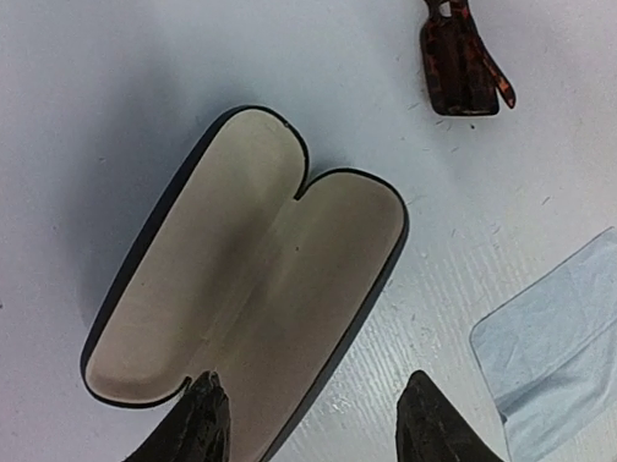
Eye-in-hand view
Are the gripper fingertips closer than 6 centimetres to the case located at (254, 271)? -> no
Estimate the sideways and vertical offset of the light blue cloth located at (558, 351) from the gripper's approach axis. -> 16.0 centimetres right and 11.5 centimetres down
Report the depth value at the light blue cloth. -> 23.1 centimetres
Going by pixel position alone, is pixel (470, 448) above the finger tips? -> no
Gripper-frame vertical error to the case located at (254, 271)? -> 4.1 centimetres down
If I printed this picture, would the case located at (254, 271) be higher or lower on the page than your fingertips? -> higher
